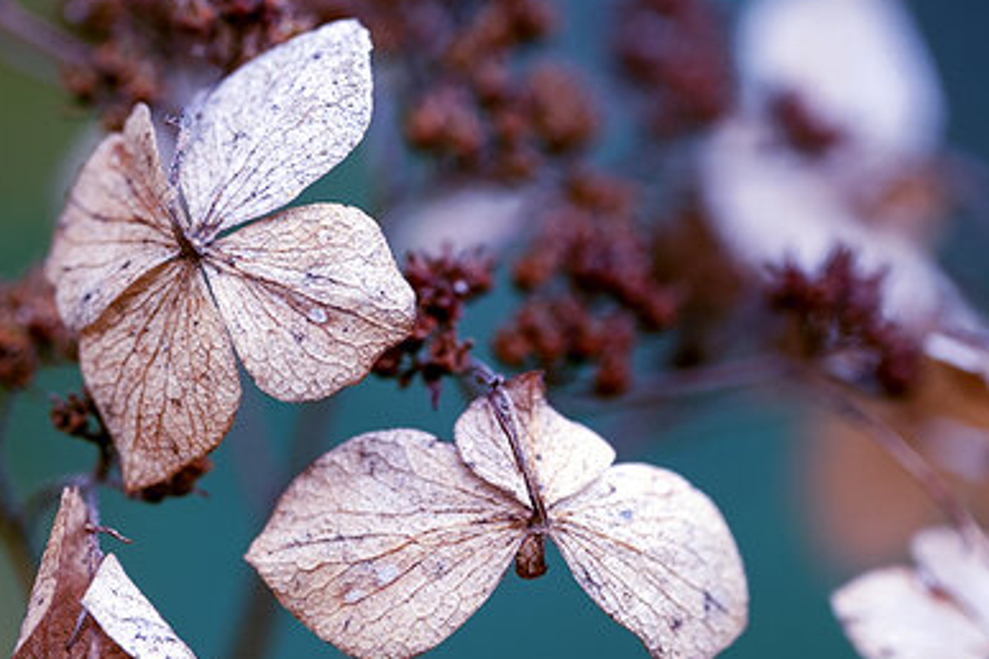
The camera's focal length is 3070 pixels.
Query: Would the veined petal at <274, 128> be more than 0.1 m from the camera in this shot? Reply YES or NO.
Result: YES
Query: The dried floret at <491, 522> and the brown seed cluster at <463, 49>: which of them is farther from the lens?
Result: I think the brown seed cluster.
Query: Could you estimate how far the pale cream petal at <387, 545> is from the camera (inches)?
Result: Approximately 7.3 in.
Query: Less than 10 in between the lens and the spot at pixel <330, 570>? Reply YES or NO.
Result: YES
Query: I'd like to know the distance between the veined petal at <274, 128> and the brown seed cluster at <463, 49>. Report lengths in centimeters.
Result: 4.0 cm
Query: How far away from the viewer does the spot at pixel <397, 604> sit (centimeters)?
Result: Looks like 18.4 cm.
